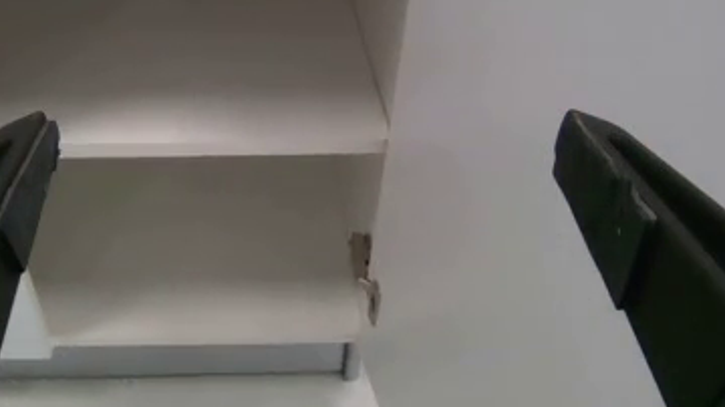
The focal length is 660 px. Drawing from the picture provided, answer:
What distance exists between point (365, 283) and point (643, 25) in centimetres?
47.4

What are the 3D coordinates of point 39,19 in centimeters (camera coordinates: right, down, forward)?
(-38.3, -21.7, 71.9)

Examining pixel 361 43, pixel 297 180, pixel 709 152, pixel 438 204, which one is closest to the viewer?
pixel 709 152

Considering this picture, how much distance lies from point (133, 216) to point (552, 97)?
638 mm

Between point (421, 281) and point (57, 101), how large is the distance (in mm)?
389

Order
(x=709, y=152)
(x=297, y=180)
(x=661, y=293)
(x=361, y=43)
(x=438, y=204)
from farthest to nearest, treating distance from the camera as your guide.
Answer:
(x=297, y=180) → (x=361, y=43) → (x=438, y=204) → (x=709, y=152) → (x=661, y=293)

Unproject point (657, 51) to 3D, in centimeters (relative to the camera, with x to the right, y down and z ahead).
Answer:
(12.1, -6.4, 28.9)

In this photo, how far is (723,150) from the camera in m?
0.267

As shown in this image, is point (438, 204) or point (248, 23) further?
point (248, 23)

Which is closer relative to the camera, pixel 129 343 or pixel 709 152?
pixel 709 152

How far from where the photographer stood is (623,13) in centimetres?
30.3

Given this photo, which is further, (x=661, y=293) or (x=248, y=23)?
(x=248, y=23)

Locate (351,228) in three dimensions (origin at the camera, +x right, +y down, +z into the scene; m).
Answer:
(-0.017, 0.031, 0.822)

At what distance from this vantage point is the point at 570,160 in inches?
4.96

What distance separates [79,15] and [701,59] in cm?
67.6

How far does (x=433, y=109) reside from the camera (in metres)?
0.504

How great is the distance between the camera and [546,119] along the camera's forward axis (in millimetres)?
368

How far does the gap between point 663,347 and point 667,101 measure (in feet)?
0.700

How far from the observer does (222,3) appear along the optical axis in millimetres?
772

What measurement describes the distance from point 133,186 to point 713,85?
0.754 m

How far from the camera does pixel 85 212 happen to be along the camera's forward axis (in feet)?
2.763

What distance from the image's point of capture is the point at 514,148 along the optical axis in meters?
0.403

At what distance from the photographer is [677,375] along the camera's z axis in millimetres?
98
